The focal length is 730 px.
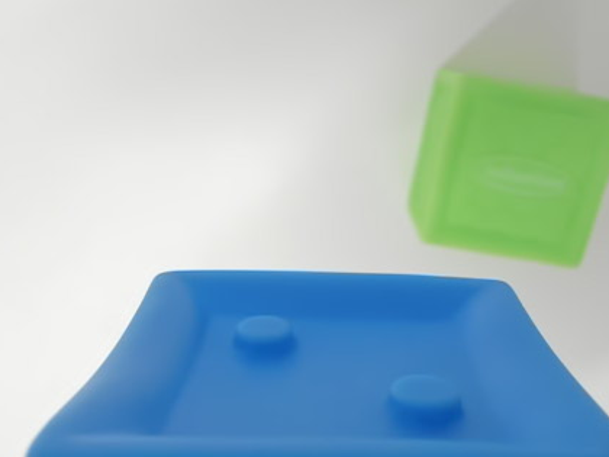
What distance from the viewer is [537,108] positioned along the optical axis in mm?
226

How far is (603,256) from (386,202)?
9.0 centimetres

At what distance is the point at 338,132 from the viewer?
0.283 m

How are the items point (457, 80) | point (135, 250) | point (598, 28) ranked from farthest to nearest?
1. point (135, 250)
2. point (598, 28)
3. point (457, 80)

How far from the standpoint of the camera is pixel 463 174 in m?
0.232

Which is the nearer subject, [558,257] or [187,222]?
[558,257]

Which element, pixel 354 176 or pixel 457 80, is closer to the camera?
pixel 457 80

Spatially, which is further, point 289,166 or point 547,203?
point 289,166

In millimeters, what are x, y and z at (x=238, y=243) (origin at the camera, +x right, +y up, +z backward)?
(-26, -6, -295)

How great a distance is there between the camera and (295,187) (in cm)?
28.9

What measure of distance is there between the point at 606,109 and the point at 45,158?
0.203 metres

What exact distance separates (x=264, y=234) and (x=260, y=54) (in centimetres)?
6.8

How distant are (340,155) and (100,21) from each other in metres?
0.100

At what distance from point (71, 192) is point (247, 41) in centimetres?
9.0

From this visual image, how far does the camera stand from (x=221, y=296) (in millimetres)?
100

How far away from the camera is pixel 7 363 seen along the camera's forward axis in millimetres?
313

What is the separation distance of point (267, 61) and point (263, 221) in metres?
0.060

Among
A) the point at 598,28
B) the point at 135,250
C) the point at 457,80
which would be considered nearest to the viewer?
the point at 457,80

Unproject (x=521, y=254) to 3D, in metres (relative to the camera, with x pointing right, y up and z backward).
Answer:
(0.071, -0.008, -0.236)

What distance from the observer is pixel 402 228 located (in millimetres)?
290

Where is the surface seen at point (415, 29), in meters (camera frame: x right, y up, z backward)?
(0.041, 0.072, -0.273)

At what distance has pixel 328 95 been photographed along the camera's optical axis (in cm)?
28.0

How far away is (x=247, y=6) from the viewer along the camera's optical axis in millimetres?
275
